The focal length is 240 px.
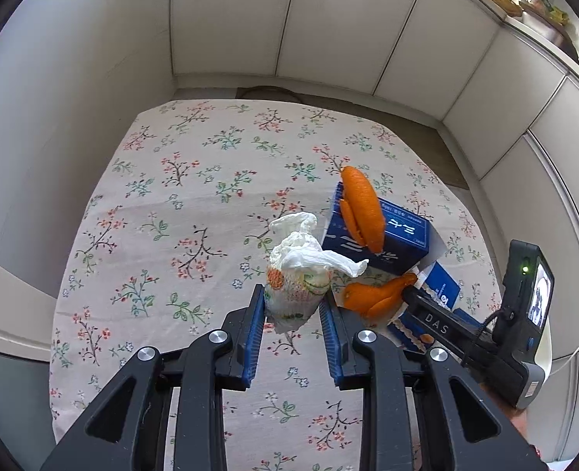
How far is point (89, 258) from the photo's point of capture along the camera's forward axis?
0.191 m

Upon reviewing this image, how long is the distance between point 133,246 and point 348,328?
225 millimetres

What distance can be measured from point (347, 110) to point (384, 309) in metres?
0.856

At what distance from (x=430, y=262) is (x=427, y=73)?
915 mm

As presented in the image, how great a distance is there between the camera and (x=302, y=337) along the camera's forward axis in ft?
0.673

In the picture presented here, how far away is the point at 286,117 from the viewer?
32.6 cm

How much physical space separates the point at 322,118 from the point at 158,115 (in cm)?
26.4

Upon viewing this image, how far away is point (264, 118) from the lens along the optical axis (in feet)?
1.038

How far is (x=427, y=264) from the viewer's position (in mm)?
216

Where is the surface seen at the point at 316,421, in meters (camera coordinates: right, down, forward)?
(0.024, 0.168, 0.168)

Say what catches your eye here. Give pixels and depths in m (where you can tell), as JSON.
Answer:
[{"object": "crumpled tissue", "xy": [306, 248]}, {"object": "floral tablecloth", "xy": [170, 197], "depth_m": 0.238}]

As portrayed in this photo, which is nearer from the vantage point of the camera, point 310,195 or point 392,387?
point 392,387

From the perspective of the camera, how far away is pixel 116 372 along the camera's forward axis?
0.152 metres

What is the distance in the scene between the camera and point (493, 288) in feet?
0.885

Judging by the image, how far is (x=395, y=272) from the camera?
24.6 cm

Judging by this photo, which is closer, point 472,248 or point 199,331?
point 199,331

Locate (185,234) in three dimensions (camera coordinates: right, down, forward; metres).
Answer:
(-0.105, -0.001, 0.227)

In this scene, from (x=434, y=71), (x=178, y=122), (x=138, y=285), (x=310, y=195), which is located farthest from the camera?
(x=434, y=71)
